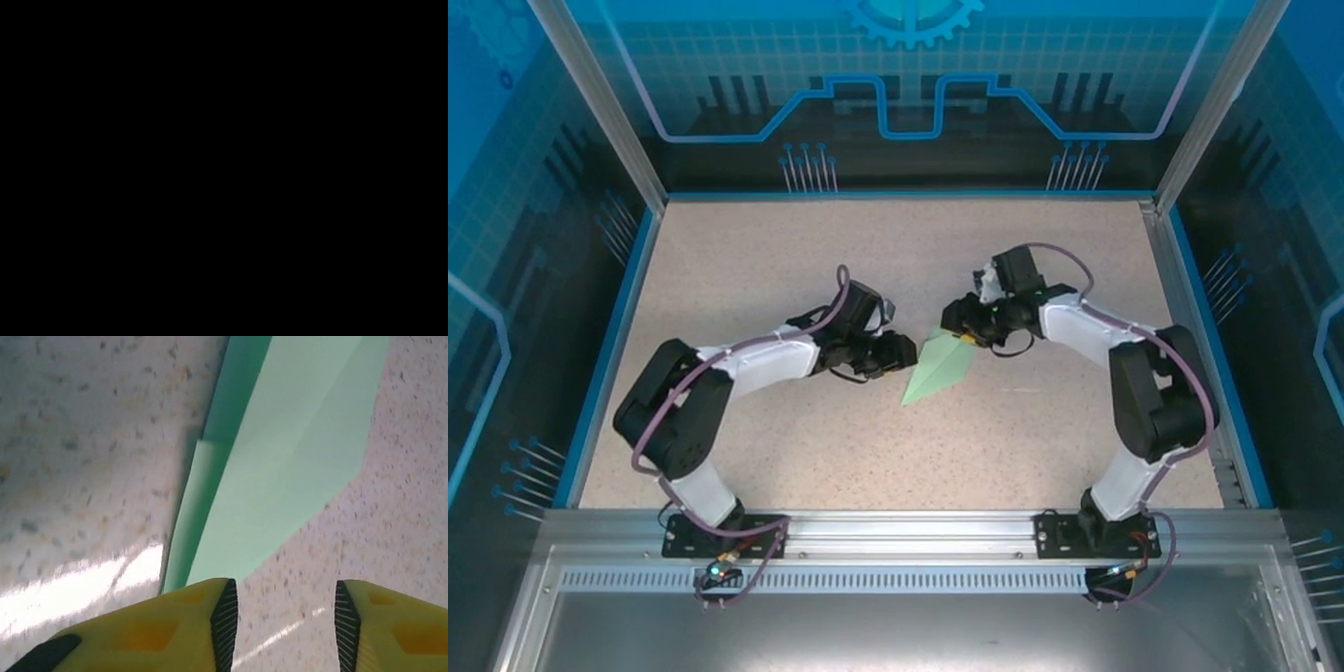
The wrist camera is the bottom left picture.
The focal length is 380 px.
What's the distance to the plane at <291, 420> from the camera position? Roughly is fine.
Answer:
About 17 cm
